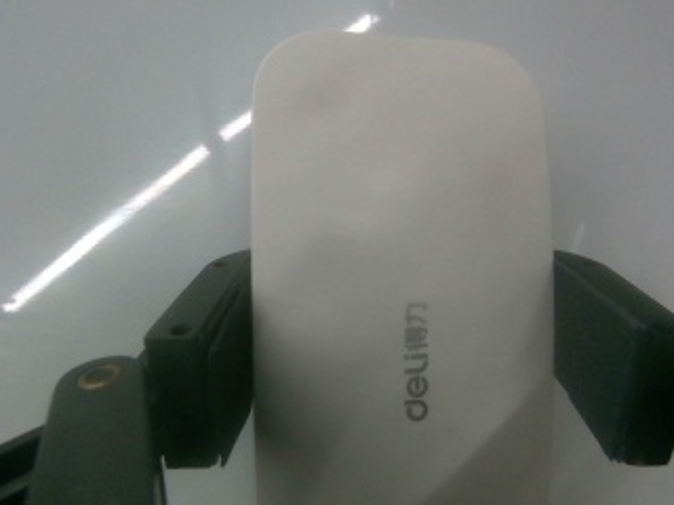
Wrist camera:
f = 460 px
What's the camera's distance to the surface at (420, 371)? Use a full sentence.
The distance between the lens and the surface at (420, 371) is 8.9 centimeters.
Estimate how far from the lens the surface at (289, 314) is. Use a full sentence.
The photo places the surface at (289, 314) at a depth of 8.9 centimeters.
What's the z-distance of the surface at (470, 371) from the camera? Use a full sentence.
The distance from the camera to the surface at (470, 371) is 9.0 centimeters.
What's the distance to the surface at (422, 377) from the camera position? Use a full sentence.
The distance between the lens and the surface at (422, 377) is 8.9 centimeters.
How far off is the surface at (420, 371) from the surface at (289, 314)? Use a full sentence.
Measured in 3D, the distance from the surface at (289, 314) to the surface at (420, 371) is 2.8 centimeters.
